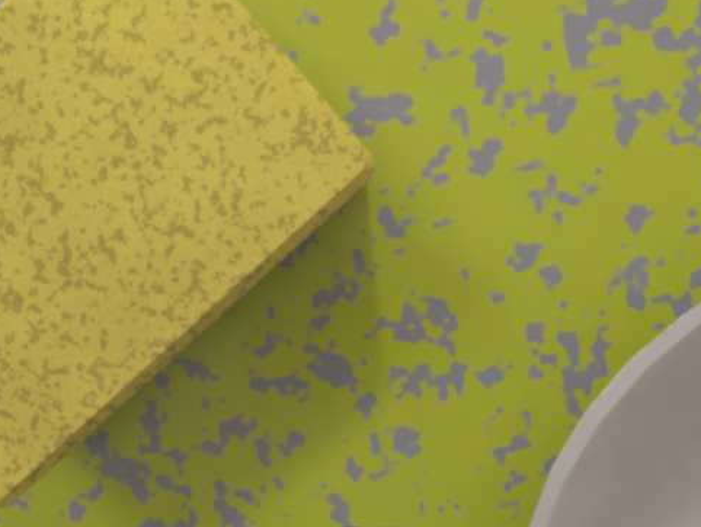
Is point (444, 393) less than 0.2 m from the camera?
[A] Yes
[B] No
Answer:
A
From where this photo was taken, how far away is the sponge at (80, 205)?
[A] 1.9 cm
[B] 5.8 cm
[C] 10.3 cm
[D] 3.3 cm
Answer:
C
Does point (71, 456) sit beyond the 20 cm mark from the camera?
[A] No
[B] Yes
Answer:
A
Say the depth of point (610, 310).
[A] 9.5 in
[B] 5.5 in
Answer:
B
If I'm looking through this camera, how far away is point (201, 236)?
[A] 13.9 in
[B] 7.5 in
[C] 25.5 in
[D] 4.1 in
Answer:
D
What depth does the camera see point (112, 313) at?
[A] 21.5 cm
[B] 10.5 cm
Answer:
B
